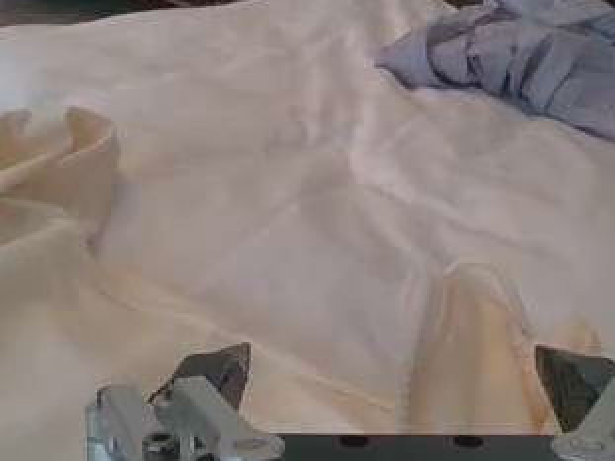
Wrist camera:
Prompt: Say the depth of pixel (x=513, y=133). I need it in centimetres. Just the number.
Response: 77.5

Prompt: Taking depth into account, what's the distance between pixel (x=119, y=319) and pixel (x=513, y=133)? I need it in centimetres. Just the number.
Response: 53.3

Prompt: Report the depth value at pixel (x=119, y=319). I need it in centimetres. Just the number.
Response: 35.1

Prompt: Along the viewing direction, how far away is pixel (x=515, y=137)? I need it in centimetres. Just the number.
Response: 76.7

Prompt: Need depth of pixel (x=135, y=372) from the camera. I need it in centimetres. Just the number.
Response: 31.4

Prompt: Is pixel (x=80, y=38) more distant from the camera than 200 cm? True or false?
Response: false

